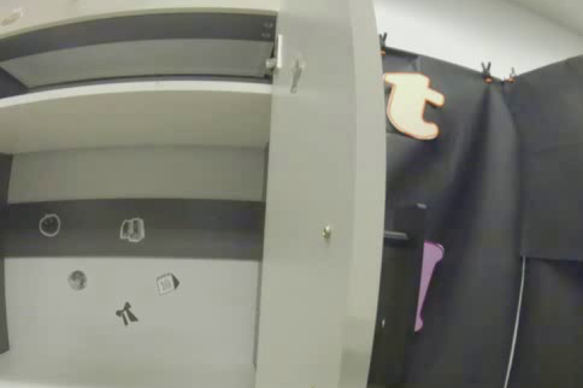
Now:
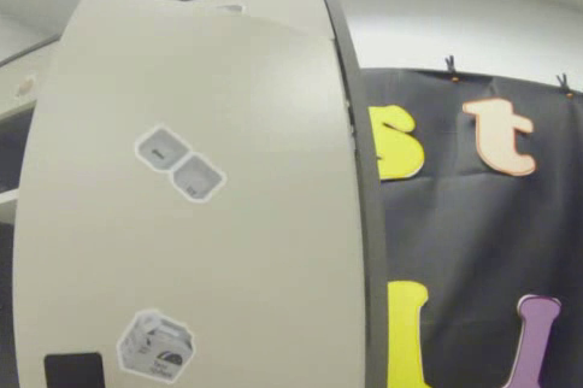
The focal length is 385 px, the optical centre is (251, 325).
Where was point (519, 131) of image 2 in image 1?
[430, 103]
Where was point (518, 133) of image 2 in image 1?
[429, 104]
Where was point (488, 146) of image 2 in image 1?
[398, 111]
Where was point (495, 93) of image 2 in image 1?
[417, 69]
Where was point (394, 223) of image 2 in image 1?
hidden
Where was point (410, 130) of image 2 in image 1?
hidden
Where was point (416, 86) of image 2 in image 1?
hidden
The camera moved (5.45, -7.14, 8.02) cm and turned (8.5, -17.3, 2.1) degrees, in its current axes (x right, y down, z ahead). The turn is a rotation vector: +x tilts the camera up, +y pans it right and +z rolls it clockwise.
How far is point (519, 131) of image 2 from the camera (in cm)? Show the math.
Match in image 1: (430, 103)
Lens distortion: too large to triangulate
Depth by eye ~ 70.6 cm
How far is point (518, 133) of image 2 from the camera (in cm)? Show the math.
Match in image 1: (429, 104)
Lens distortion: too large to triangulate
Depth by eye ~ 70.7 cm
